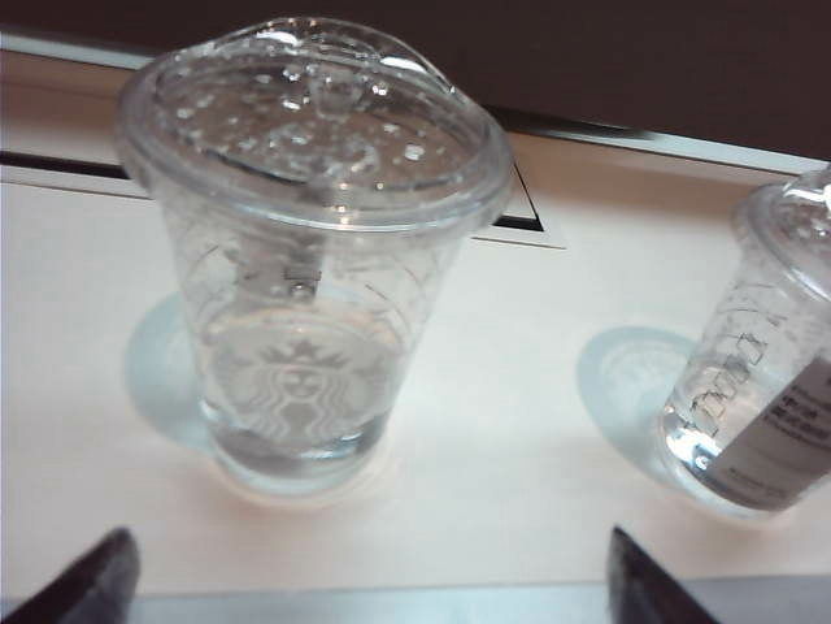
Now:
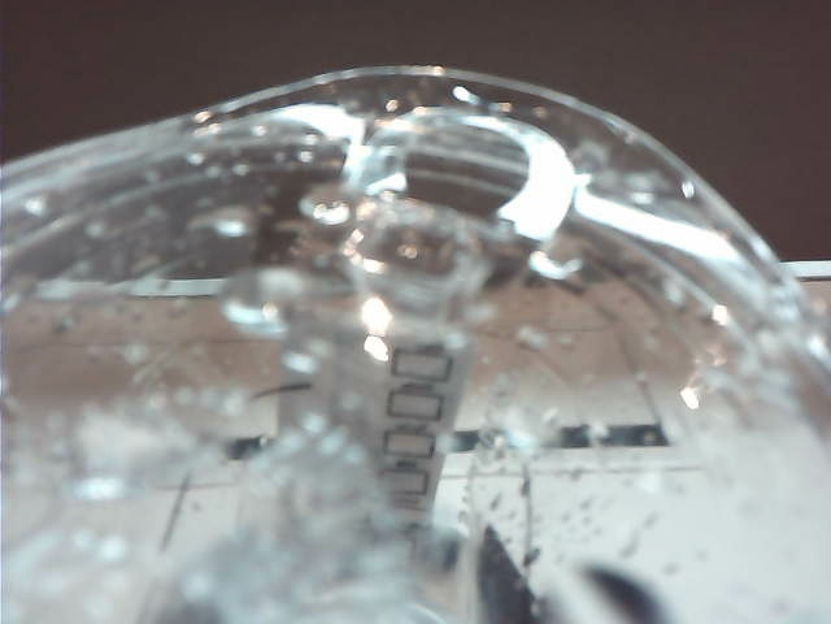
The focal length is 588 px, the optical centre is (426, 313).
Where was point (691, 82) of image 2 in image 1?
out of view
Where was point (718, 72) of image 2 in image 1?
out of view
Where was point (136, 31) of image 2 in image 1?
out of view
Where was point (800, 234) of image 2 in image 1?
[669, 112]
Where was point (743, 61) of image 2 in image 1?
out of view
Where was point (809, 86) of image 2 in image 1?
out of view
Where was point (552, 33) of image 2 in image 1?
out of view
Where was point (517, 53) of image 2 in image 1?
out of view
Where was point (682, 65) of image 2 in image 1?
out of view
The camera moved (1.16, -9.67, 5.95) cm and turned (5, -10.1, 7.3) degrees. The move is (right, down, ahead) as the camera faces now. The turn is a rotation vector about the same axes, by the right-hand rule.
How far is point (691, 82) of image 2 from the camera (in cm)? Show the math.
Same point in image 1: out of view, so can't triangulate
Depth ≈ 31.3 cm
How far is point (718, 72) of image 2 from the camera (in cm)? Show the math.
Same point in image 1: out of view, so can't triangulate
Depth ≈ 31.0 cm
